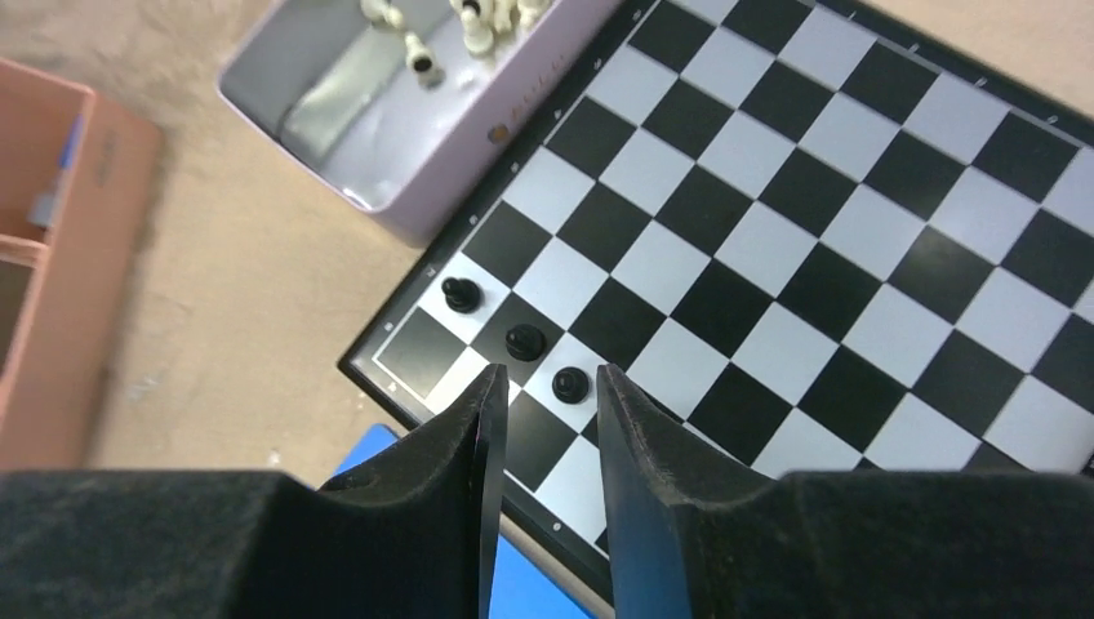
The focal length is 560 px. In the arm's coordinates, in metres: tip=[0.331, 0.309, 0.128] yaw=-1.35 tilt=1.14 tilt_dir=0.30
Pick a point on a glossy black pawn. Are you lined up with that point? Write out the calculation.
Glossy black pawn: pixel (572, 379)
Where the gripper would land if it went straight down: (591, 404)
Offset right in the picture ~ -0.008 m
Offset up in the picture ~ 0.010 m
Picture right, in the arm's axes = (cos(yaw), sin(yaw)) = (cos(-1.35), sin(-1.35)) = (0.219, -0.976)
Picture up, in the arm's axes = (-sin(yaw), cos(yaw)) = (0.976, 0.219)
Move = offset right * picture right + offset up * picture up = -0.008 * (0.219, -0.976) + 0.010 * (0.976, 0.219) = (0.008, 0.010) m
New position = tip + move = (0.331, 0.309) + (0.008, 0.010) = (0.339, 0.319) m
Length of the move = sqrt(0.008**2 + 0.010**2) = 0.013 m
Lined up (within 0.02 m)? 0.013 < 0.02, so yes
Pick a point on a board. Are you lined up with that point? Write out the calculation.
Board: pixel (777, 218)
Where the gripper would land if it went straight down: (591, 404)
Offset right in the picture ~ 0.082 m
Offset up in the picture ~ 0.078 m
Picture right, in the arm's axes = (cos(yaw), sin(yaw)) = (cos(-1.35), sin(-1.35)) = (0.219, -0.976)
Picture up, in the arm's axes = (-sin(yaw), cos(yaw)) = (0.976, 0.219)
Move = offset right * picture right + offset up * picture up = 0.082 * (0.219, -0.976) + 0.078 * (0.976, 0.219) = (0.094, -0.063) m
New position = tip + move = (0.331, 0.309) + (0.094, -0.063) = (0.425, 0.246) m
Length of the move = sqrt(0.094**2 + (-0.063)**2) = 0.113 m
Lined up (within 0.02 m)? 0.113 >= 0.02, so no
